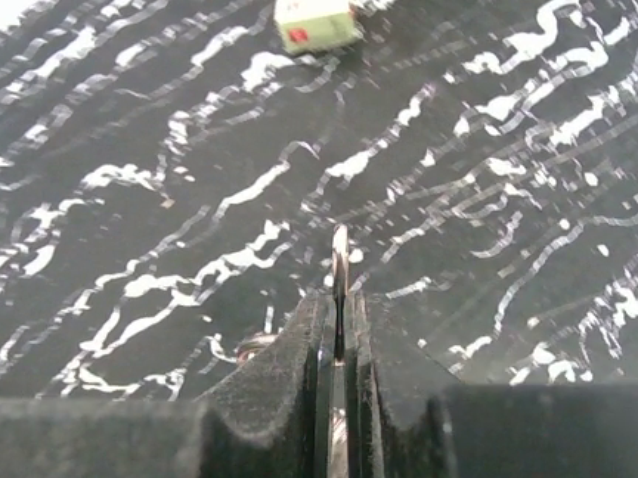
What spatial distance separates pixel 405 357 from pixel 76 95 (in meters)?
0.482

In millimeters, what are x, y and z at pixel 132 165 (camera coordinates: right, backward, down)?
(-141, -448, -56)

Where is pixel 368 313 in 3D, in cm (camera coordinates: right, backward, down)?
(1.1, -12.8, 1.6)

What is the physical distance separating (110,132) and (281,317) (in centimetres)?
22.5

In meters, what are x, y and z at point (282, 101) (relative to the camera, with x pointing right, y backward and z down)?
(-0.027, -0.441, -0.104)

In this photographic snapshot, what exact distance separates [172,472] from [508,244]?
0.332m

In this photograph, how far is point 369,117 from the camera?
0.413 m

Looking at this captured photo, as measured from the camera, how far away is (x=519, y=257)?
33.8 cm

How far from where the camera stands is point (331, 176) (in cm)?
39.8

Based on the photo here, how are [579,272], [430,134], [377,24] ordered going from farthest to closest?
[377,24] → [430,134] → [579,272]

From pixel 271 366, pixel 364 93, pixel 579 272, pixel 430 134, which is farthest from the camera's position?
pixel 364 93

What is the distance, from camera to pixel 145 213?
0.424 meters

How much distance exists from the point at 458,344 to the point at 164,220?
0.724 feet

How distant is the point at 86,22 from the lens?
545 millimetres

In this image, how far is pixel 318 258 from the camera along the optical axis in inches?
14.63

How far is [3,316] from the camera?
41.3cm

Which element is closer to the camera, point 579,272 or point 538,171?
point 579,272

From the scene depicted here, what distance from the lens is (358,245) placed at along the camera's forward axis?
369 millimetres

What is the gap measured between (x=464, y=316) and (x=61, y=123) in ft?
1.195

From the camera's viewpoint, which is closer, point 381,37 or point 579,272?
point 579,272

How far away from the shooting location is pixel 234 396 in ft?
0.272

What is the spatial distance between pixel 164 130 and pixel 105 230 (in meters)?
0.091
